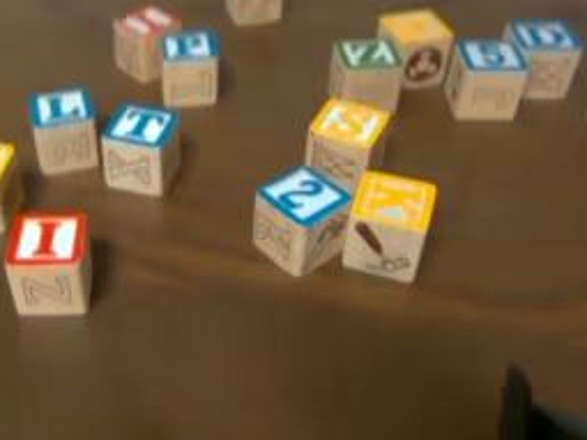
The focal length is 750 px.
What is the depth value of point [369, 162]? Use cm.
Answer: Approximately 35.4 cm
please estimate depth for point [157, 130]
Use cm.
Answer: Approximately 34.3 cm
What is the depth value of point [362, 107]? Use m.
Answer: Approximately 0.367 m
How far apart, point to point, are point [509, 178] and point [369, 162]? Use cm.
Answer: Approximately 7.4 cm
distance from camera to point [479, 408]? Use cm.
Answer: Approximately 28.7 cm
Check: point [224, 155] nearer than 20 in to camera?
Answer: Yes
